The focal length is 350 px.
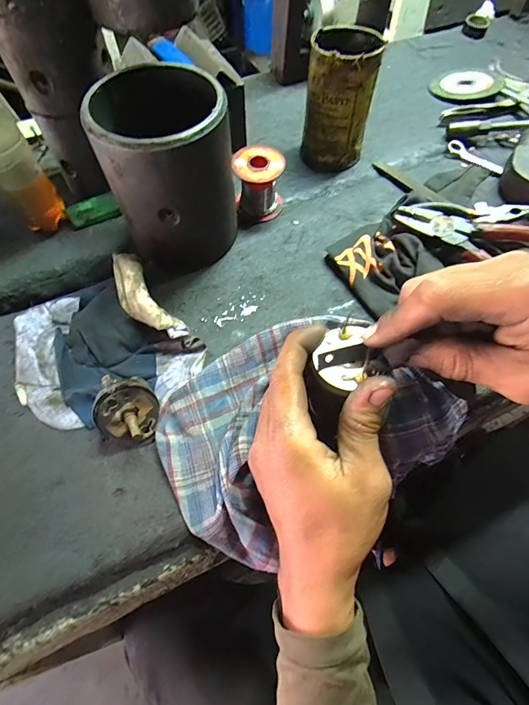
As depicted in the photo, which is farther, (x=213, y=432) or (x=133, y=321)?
(x=133, y=321)

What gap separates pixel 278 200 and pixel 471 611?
1.647 ft

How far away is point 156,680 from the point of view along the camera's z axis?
38.9 cm

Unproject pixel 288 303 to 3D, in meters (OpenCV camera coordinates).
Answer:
(0.024, -0.049, 0.352)

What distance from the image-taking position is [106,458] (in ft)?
0.913

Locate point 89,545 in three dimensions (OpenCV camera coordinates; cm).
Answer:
(-12.5, 13.8, 24.7)

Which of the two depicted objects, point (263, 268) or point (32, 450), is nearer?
point (32, 450)

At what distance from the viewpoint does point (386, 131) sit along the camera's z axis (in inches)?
19.34

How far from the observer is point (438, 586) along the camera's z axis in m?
0.415

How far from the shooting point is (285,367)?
21.2cm

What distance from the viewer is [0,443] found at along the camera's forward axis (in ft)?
0.940

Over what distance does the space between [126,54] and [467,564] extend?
2.427ft

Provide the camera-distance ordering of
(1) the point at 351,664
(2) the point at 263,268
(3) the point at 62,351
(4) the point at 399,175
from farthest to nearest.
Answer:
1. (4) the point at 399,175
2. (2) the point at 263,268
3. (3) the point at 62,351
4. (1) the point at 351,664

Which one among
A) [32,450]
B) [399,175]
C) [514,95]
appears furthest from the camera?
[514,95]

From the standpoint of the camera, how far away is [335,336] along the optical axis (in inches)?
9.21

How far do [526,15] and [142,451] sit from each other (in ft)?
3.295

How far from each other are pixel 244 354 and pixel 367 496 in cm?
15.3

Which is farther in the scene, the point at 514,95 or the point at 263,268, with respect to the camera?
the point at 514,95

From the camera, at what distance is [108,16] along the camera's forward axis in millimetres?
284

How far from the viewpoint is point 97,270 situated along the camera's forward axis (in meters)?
0.379

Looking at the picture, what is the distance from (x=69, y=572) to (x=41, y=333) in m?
0.201

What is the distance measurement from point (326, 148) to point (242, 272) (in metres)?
0.194

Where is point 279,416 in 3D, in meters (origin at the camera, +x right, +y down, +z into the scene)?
(0.008, 0.037, 0.200)
